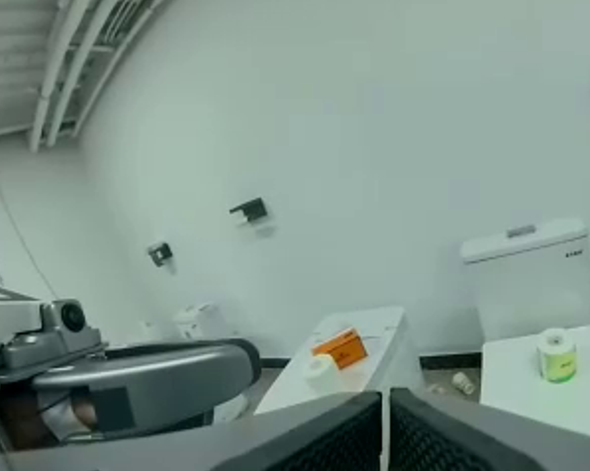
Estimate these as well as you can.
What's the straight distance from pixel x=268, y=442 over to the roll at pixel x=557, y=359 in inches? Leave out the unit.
29.0
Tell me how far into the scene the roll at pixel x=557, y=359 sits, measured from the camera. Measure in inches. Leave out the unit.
18.4
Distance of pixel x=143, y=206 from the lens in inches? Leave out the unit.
93.4
